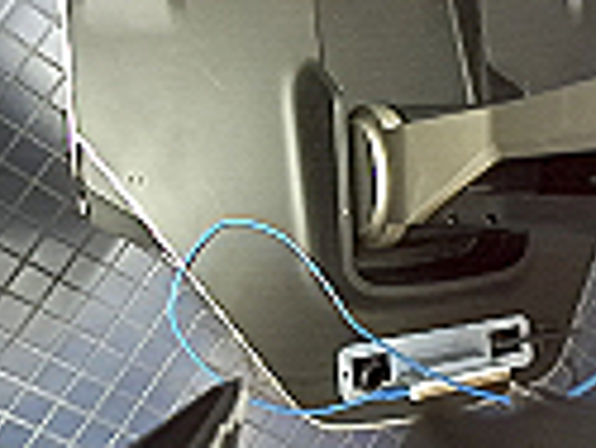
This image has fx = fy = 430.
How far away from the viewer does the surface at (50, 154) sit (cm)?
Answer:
Looks like 62 centimeters.
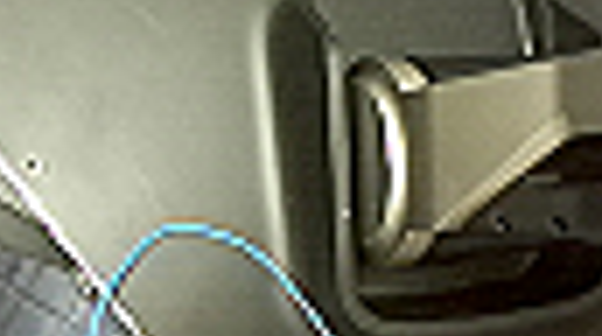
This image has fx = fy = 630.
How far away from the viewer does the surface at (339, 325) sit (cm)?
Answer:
Looks like 39 centimeters.
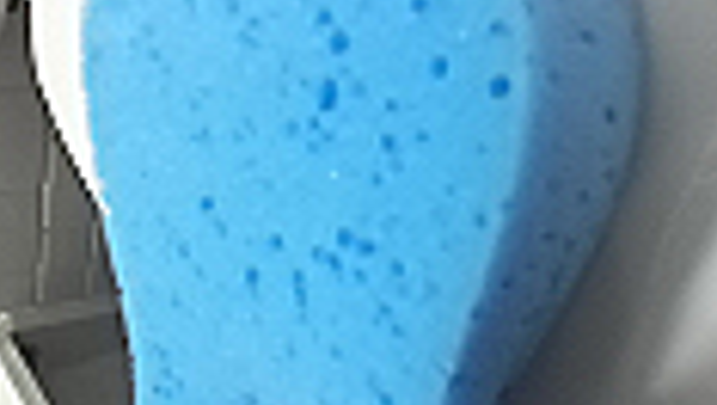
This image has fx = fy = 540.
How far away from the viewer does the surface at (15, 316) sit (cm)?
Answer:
Looks like 84 centimeters.
